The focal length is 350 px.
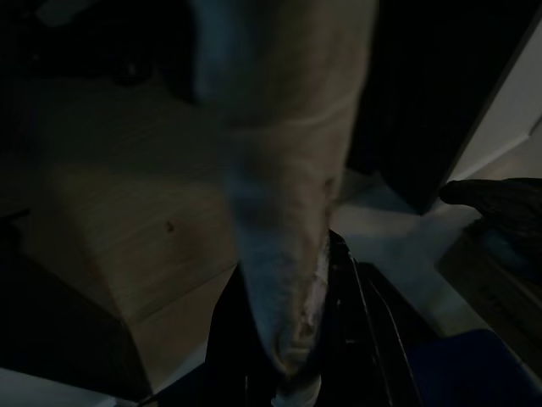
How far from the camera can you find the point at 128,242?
0.89 meters

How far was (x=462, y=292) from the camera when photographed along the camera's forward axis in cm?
77.0

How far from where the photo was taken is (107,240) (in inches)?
35.06

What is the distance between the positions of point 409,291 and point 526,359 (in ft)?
0.80

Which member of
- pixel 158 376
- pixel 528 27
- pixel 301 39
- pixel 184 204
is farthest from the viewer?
pixel 184 204

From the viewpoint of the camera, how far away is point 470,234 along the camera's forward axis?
2.161 ft

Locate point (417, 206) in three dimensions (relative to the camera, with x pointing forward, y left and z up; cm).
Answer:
(89.3, -37.0, -1.2)

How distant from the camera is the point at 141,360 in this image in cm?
73.4

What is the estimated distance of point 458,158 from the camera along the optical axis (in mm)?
739

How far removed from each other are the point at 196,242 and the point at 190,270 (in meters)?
0.08

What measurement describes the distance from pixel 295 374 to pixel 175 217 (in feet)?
2.94

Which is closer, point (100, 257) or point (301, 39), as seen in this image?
point (301, 39)

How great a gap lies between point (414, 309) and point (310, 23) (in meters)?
0.82

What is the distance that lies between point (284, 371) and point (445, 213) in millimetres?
950

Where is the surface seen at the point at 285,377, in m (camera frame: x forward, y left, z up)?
(0.068, -0.002, -0.035)

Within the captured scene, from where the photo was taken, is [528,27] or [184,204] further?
[184,204]

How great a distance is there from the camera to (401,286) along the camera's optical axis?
80.0cm

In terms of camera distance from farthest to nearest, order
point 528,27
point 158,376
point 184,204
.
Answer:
point 184,204, point 158,376, point 528,27

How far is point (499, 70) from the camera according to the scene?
559 millimetres

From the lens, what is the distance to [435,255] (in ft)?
2.75

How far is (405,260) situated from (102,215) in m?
0.79

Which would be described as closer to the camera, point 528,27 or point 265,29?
point 265,29

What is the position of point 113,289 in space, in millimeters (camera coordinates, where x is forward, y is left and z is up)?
(822, 384, -210)
